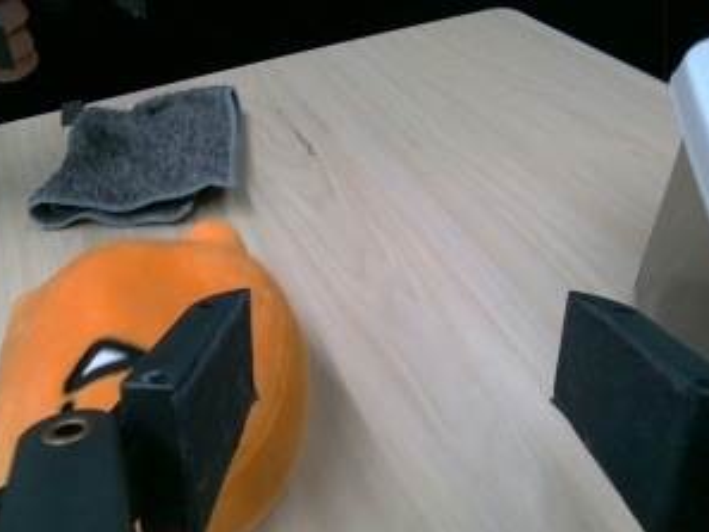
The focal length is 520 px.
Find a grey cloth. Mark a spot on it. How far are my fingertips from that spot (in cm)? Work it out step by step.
Where the fingertips would meet: at (396, 326), depth ≈ 11.2 cm
Grey cloth: at (149, 151), depth ≈ 38.6 cm
Forward = object depth - fingertip depth = 38.6 - 11.2 = 27.4 cm
Right of the fingertips ≈ -16.3 cm
Down from the fingertips ≈ -11.1 cm
Total distance = sqrt(forward^2 + right^2 + down^2) = sqrt(27.4^2 + (-16.3)^2 + (-11.1)^2) = 33.8 cm
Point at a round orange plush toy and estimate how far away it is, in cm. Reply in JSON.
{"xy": [125, 289], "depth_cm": 18.4}
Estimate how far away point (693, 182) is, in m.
0.221
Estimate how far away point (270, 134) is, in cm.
45.2
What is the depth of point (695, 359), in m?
0.074
